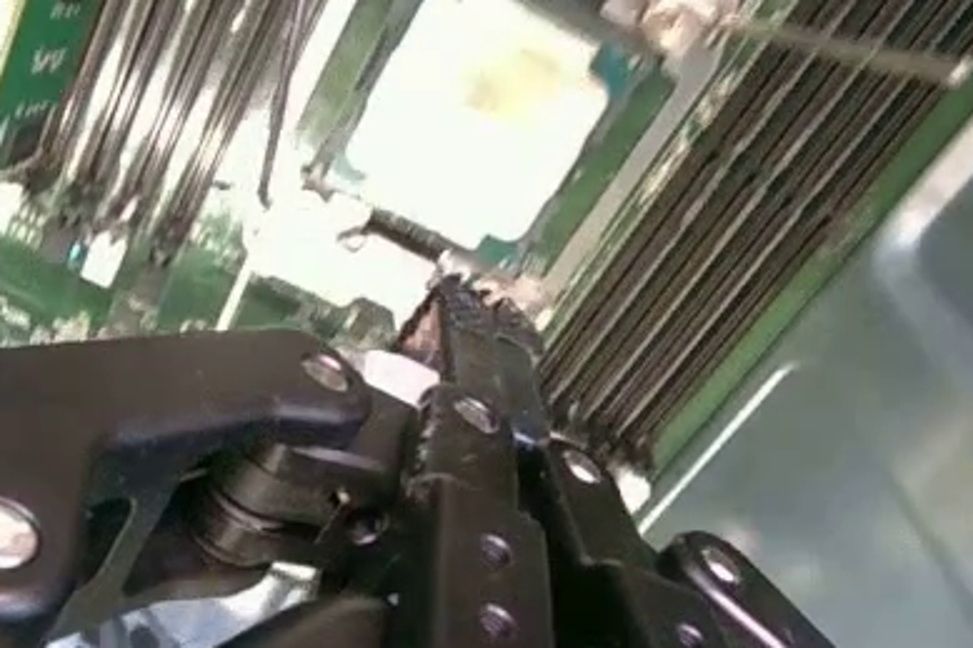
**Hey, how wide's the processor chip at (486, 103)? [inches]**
1.7 inches

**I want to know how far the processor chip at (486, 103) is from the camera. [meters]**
0.200 meters

